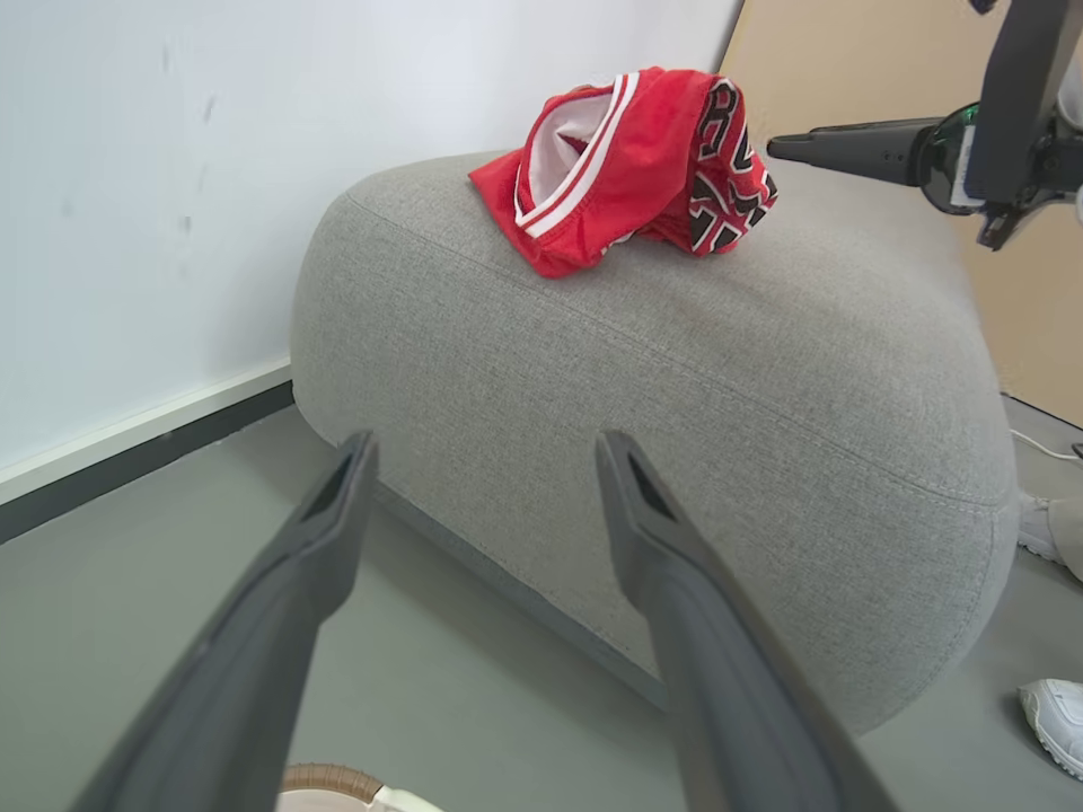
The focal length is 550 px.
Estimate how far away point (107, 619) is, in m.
0.447
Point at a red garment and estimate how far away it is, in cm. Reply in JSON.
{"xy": [634, 165], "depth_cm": 32.7}
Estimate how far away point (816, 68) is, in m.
1.073
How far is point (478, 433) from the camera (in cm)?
40.5
